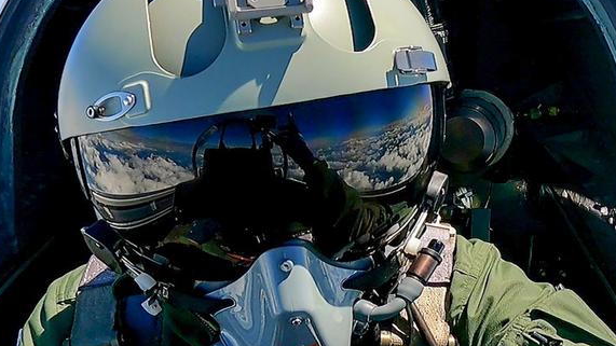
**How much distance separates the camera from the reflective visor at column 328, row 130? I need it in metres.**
It's 0.452 metres away.

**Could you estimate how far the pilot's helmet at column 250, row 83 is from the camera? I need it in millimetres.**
It's roughly 435 millimetres from the lens.

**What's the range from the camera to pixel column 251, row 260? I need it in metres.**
Maybe 0.449 metres.

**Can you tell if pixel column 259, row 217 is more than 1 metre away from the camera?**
no

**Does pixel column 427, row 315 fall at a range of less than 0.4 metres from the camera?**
no

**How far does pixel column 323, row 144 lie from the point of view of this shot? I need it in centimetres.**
I'd estimate 45.1 centimetres.

